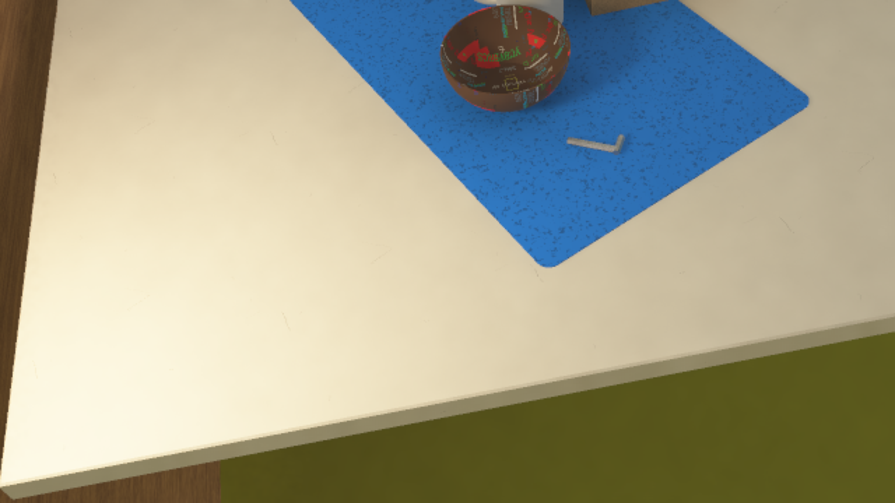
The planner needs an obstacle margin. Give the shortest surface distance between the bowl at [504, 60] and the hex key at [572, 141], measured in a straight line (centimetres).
4.3 centimetres
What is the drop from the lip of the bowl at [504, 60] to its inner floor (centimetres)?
4.9 centimetres
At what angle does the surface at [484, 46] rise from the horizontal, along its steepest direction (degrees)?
51 degrees
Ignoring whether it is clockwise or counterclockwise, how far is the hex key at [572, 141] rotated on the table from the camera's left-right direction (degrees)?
20 degrees
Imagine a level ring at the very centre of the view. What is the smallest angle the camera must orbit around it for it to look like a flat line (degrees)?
53 degrees
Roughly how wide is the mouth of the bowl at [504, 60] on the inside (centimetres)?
11.8 centimetres
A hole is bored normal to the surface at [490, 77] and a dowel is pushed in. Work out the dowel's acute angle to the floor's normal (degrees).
1 degree
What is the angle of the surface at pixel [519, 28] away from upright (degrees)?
26 degrees
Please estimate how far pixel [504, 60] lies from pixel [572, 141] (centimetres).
12.9 centimetres
